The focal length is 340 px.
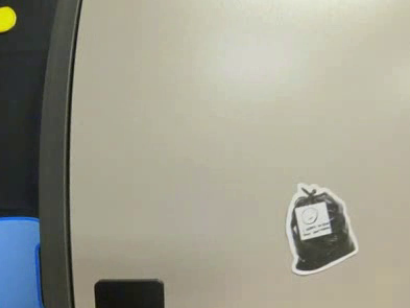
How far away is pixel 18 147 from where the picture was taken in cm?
55.4

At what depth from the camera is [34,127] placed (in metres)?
0.572

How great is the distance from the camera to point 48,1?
66.1 centimetres

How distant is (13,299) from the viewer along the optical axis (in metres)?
0.462

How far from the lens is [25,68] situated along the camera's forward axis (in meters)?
0.605

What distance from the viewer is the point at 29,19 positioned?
2.099ft

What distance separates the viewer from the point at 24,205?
1.717 ft

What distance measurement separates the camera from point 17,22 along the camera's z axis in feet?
2.074

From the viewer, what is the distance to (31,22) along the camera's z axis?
63.8cm
